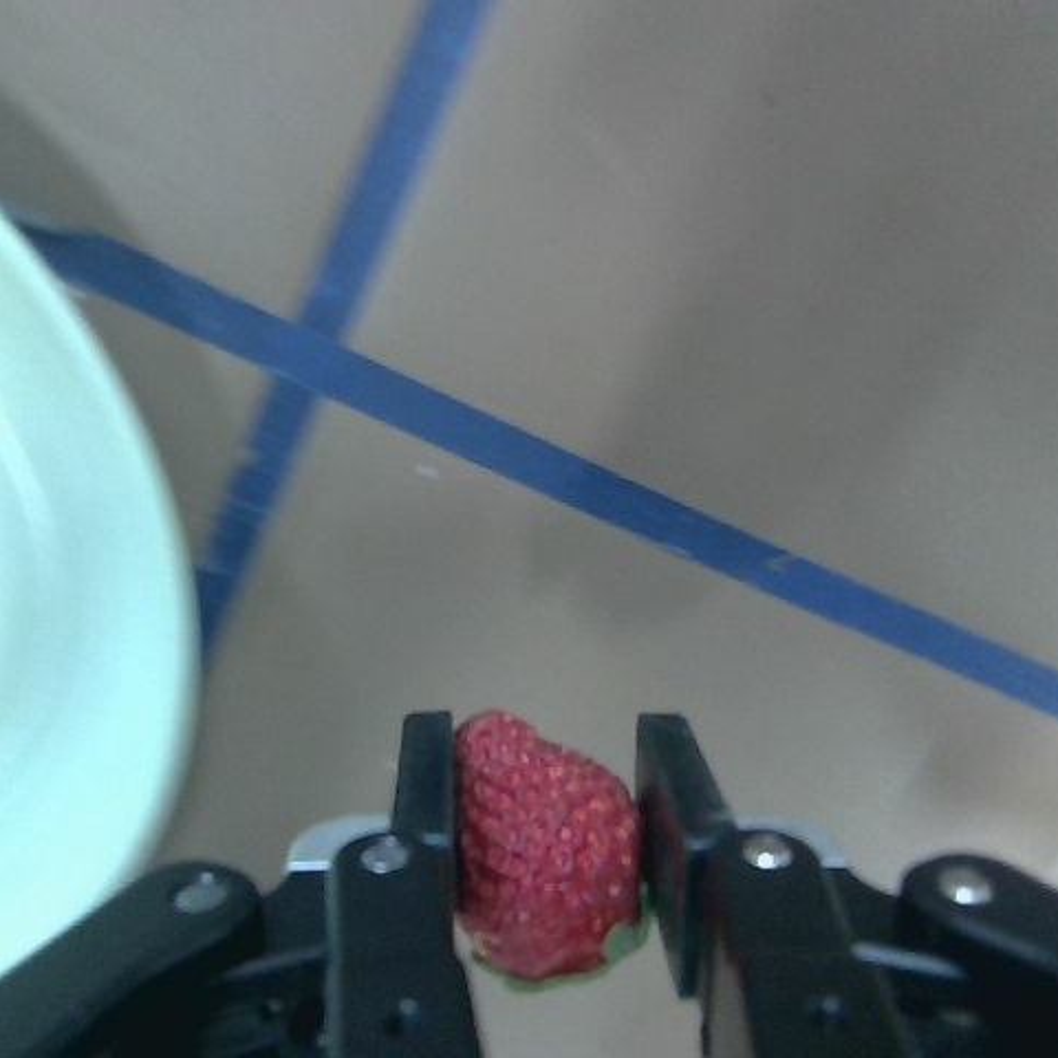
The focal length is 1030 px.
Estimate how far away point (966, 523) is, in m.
0.209
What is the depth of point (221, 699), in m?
0.209
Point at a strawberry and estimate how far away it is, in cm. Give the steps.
Pixel: (547, 821)
Edge pixels: (548, 743), (548, 977)
Size in the image = 977 - 743 = 234 px
Actual size: about 2.8 cm
Depth = focal length * actual size / size in the image = 1030 * 2.8 / 234 = 12.3 cm
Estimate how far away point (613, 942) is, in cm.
12.7
